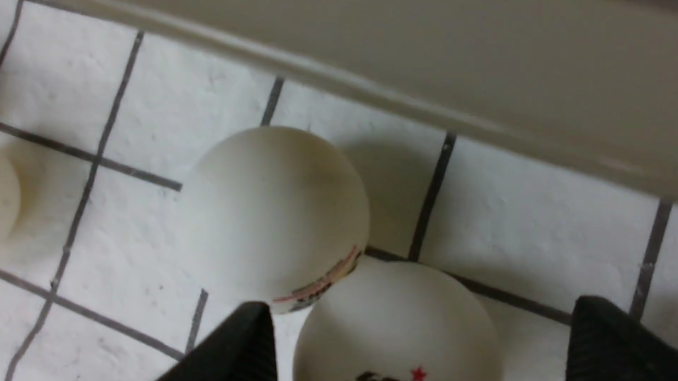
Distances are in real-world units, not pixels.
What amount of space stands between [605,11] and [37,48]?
0.19 m

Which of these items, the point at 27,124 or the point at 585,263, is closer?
the point at 585,263

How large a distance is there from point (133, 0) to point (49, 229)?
0.433 feet

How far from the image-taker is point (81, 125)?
0.19 metres

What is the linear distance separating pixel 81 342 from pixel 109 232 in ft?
0.10

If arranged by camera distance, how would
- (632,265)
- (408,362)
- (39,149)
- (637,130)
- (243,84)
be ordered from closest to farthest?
(637,130)
(408,362)
(632,265)
(243,84)
(39,149)

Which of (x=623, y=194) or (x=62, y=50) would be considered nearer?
(x=623, y=194)

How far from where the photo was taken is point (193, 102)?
6.97 inches

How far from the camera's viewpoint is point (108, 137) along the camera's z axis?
0.18m

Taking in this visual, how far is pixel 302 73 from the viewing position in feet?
0.22

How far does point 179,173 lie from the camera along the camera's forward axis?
0.17 m

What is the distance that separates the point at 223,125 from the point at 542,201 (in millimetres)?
84

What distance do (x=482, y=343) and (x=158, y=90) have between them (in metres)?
0.12

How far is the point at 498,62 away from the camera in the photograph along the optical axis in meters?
0.06

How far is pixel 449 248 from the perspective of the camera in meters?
0.14

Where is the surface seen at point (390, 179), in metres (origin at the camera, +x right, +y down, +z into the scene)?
(0.012, -0.003, 0.153)

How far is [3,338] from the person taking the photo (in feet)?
0.62

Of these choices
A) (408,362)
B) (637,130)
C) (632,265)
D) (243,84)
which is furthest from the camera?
(243,84)

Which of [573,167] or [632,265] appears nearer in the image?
[573,167]

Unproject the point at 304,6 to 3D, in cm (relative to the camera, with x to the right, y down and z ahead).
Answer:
(-0.3, -1.9, 6.5)

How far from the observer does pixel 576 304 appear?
10.9cm

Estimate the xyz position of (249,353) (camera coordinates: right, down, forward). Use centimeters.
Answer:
(-1.4, 2.6, 10.4)
